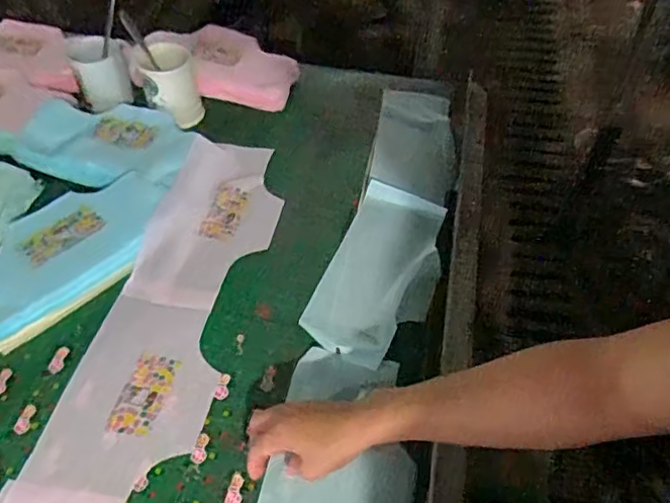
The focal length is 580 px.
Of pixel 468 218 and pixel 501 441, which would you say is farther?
pixel 468 218

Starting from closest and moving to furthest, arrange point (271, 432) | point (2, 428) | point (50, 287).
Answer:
point (271, 432) → point (2, 428) → point (50, 287)

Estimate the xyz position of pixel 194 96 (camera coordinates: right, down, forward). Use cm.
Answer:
(-22.9, -25.4, 98.3)

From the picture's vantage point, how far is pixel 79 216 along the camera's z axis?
0.798 m

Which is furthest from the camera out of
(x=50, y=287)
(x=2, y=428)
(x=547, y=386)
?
(x=50, y=287)

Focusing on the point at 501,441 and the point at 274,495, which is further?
the point at 274,495

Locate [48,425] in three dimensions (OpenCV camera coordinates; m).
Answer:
(-0.318, 0.194, 0.660)

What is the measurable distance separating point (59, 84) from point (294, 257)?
0.515 m

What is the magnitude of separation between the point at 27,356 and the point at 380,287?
437 millimetres

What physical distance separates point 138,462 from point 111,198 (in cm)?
36.7

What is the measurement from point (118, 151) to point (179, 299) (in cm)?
26.9

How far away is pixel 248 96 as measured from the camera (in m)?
1.003

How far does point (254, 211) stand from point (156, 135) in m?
0.194

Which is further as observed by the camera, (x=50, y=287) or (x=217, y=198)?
(x=217, y=198)

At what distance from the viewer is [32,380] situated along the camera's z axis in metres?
0.692

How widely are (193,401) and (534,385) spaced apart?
397 millimetres

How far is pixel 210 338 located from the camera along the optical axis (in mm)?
725

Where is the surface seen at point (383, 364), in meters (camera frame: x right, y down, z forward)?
(0.059, 0.138, 0.693)

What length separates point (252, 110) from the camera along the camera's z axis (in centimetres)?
100.5

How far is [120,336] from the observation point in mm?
727

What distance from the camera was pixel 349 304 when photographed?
751mm

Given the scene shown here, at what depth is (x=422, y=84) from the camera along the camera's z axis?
1.067 metres

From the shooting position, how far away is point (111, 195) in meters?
0.824
